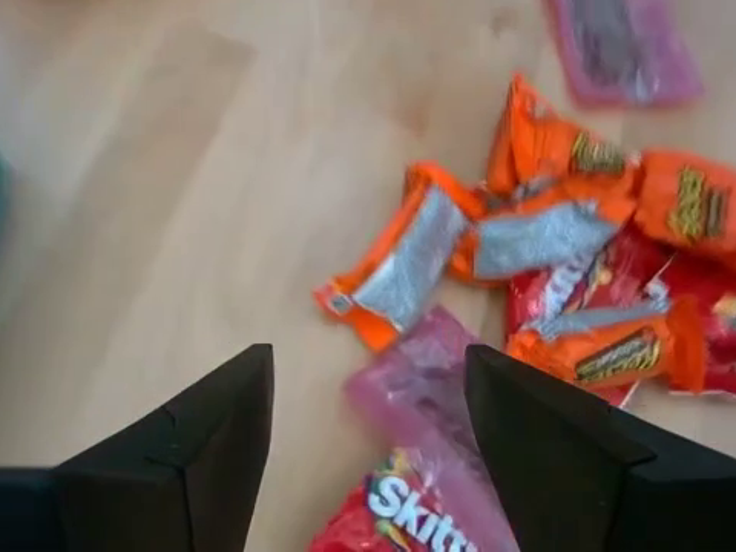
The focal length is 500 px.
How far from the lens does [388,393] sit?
0.629ft

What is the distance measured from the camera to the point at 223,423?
0.066 meters

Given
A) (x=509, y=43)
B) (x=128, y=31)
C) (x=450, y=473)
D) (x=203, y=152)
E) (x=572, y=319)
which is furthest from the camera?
(x=509, y=43)

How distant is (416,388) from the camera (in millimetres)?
194

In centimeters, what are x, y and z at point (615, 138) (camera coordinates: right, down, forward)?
(12.5, -7.0, 26.1)

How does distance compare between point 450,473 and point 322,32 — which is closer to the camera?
point 450,473

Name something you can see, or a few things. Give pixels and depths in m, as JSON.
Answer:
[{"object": "pink packet", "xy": [408, 387], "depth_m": 0.194}]

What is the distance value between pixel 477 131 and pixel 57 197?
203 millimetres

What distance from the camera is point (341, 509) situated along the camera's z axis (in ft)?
0.591

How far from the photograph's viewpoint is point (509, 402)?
89 millimetres

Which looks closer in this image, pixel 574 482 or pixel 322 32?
pixel 574 482

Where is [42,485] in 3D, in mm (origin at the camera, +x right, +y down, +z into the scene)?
(-22, 14, 32)

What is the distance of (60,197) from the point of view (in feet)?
0.708

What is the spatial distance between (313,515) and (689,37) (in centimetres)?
32.2

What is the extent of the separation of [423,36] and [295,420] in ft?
0.699

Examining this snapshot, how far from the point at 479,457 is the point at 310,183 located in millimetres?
138

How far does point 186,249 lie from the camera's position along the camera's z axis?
21.3 cm

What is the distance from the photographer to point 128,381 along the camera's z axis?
190mm
